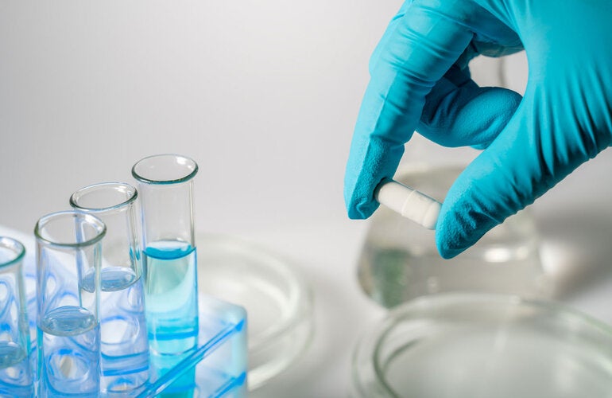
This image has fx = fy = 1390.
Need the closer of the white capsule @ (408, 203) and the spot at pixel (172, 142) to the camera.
white capsule @ (408, 203)
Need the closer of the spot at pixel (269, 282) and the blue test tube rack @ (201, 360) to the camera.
blue test tube rack @ (201, 360)
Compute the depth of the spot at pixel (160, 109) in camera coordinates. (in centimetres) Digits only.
59.3
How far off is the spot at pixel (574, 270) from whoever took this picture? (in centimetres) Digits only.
53.3
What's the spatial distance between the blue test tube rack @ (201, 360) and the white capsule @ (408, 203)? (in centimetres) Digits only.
7.7
